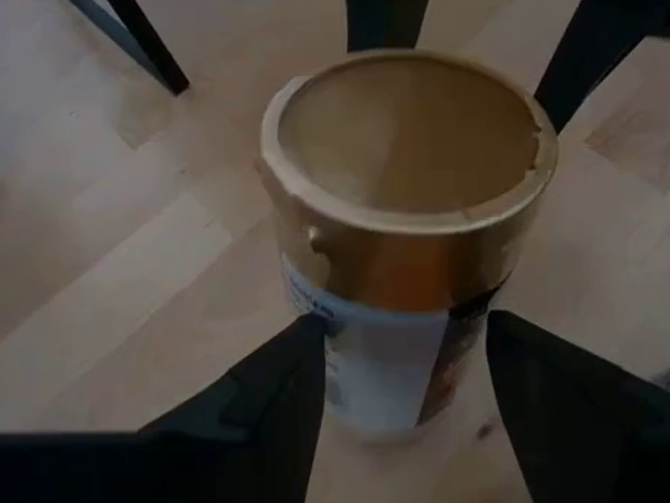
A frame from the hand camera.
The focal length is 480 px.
camera to the surface at 588,458 distance pls
Answer in cm. Format: JSON -> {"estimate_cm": 6.4}
Checking: how far is the tan-lidded jar at 402,153 from my camera right now in cm? Format: JSON -> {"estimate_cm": 8.3}
Where along the depth axis is the surface at 453,285, counting from the camera in cm? Format: JSON -> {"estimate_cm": 8.0}
If I'm looking through this camera, how far away is the surface at 269,449 in cm? Format: JSON -> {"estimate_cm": 6.5}
Nearer to camera: the surface at 582,360, or the surface at 342,16? Format: JSON -> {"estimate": "surface at 582,360"}
distance camera the surface at 188,101
Answer in cm. Format: JSON -> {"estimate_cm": 25.8}
i need the depth for the surface at 378,335
Answer in cm. Format: JSON -> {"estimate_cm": 9.3}
